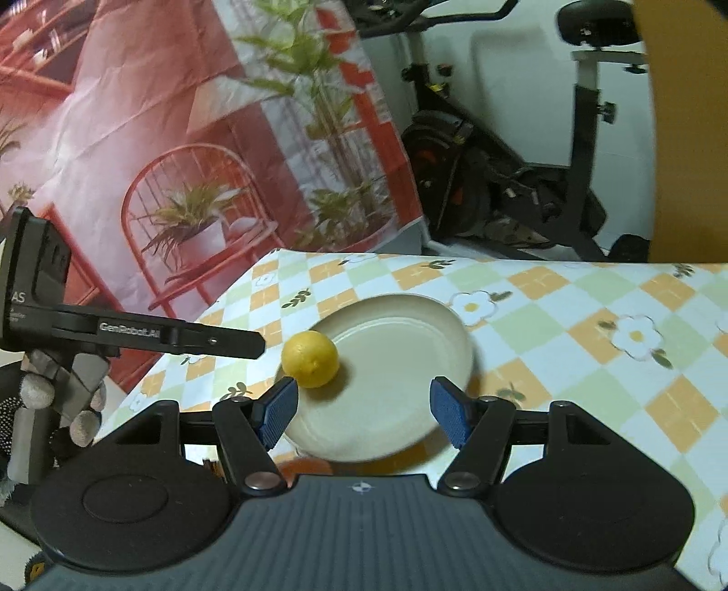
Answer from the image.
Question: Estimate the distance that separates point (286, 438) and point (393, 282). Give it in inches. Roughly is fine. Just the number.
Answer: 10

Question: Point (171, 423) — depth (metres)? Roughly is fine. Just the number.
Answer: 0.07

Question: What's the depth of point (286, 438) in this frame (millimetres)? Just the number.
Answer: 268

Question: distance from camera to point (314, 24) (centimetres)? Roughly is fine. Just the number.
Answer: 76

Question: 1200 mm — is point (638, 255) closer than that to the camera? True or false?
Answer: true

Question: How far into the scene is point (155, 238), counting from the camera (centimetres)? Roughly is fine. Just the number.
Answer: 80

